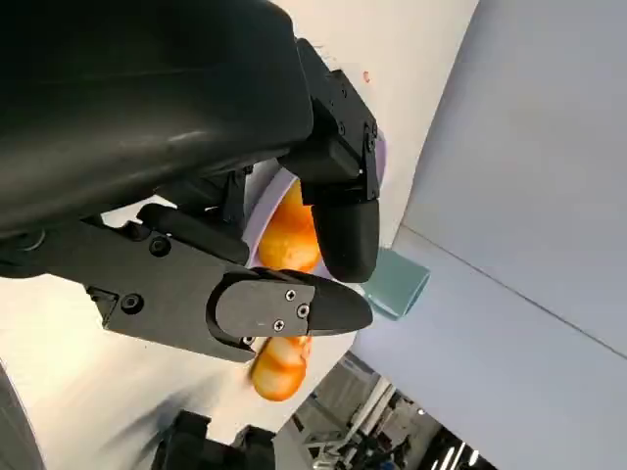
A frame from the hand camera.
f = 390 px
distance camera to point (545, 57): 417 millimeters
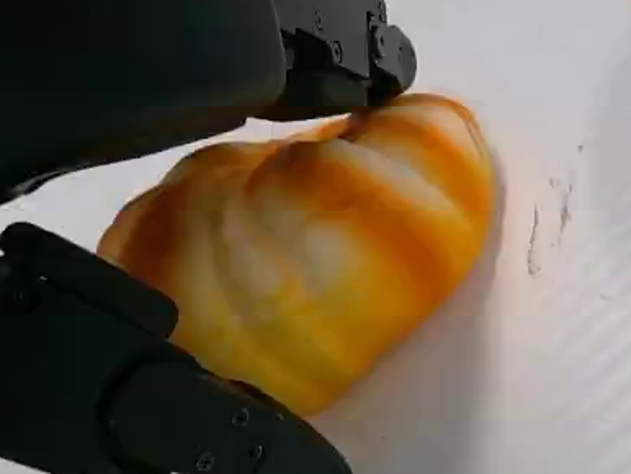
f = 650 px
distance camera to point (335, 195): 125 millimeters
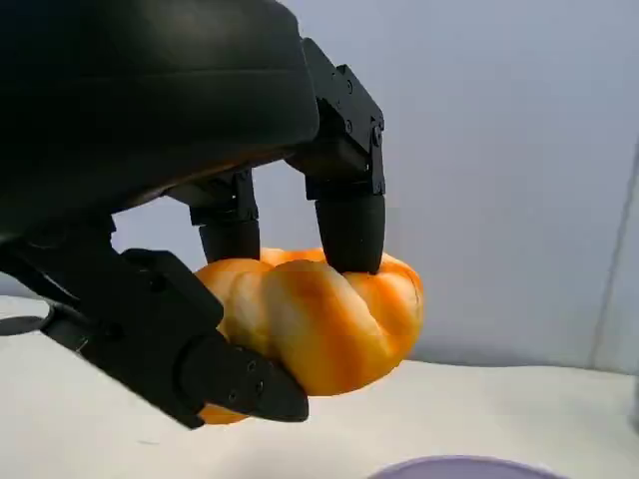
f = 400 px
distance camera to point (541, 332): 388 millimeters
